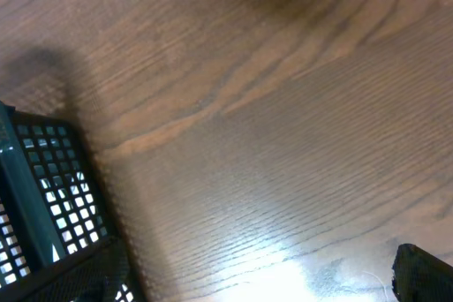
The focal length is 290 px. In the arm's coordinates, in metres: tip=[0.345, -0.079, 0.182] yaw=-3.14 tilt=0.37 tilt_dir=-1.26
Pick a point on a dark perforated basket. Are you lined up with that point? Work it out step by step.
Dark perforated basket: pixel (43, 220)
Spot straight below the gripper: (281, 179)
Gap right in the picture ≈ -0.188 m
Gap up in the picture ≈ -0.027 m
Picture right, in the arm's axes = (cos(yaw), sin(yaw)) = (cos(-3.14), sin(-3.14)) = (-1.000, -0.002)
Picture up, in the arm's axes = (-sin(yaw), cos(yaw)) = (0.002, -1.000)
Move = gap right * picture right + gap up * picture up = -0.188 * (-1.000, -0.002) + (-0.027) * (0.002, -1.000) = (0.188, 0.027) m
Goal = tip + move = (0.345, -0.079) + (0.188, 0.027) = (0.533, -0.052) m
Length of the move = sqrt(0.188^2 + 0.027^2) = 0.190 m
Lined up (within 0.02 m)? 0.190 >= 0.02, so no
